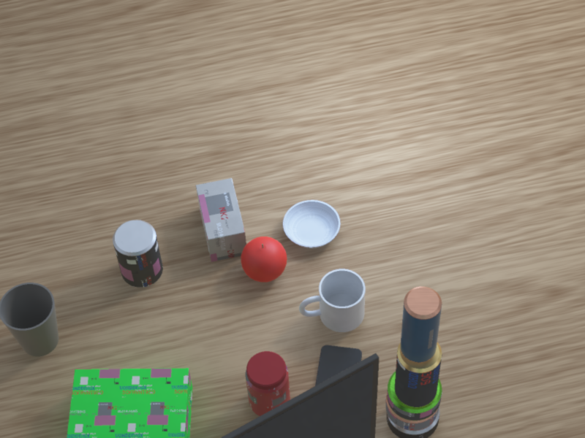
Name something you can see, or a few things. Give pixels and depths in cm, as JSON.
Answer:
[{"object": "bowl", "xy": [311, 223], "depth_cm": 225.2}]

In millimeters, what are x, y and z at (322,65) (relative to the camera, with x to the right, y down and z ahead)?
(60, -306, 2477)

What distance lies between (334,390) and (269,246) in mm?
577

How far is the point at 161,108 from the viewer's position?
2.43 metres

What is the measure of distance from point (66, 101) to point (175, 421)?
774 mm

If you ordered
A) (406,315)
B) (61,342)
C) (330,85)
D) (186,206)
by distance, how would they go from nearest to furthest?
(406,315) < (61,342) < (186,206) < (330,85)

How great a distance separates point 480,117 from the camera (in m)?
2.39

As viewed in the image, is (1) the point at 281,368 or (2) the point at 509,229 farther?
(2) the point at 509,229

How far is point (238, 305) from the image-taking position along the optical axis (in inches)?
85.16

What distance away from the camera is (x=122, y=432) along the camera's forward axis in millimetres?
1957

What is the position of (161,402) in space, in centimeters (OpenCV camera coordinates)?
(-20.9, 29.3, 198.5)

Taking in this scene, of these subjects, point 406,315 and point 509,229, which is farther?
point 509,229

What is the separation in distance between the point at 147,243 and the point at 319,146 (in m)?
0.43

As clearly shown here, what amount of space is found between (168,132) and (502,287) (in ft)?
2.30

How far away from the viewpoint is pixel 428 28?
252.4cm

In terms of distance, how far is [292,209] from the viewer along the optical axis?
2248 mm

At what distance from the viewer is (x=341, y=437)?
1730mm

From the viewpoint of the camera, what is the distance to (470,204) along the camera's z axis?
2.27 metres
